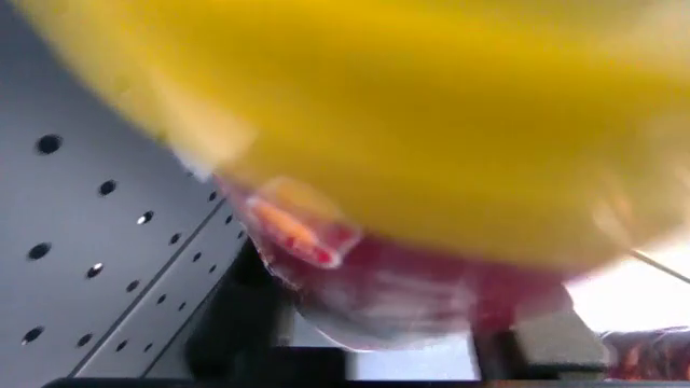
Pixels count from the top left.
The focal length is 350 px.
- Less than 3in from the camera: is that where the surface at (38,349) is?
- no
- I'm trying to tell which is farther from the camera, the surface at (169,314) or the surface at (155,222).
- the surface at (169,314)
- Does the surface at (203,194) appear closer to the camera than the surface at (134,194) in this picture?
- no
- Need to know the nearer one: the surface at (188,250) or the surface at (57,366).
- the surface at (57,366)
- How far apart are the surface at (134,194) and the surface at (203,194) in real space, point to point?
- 1.4in
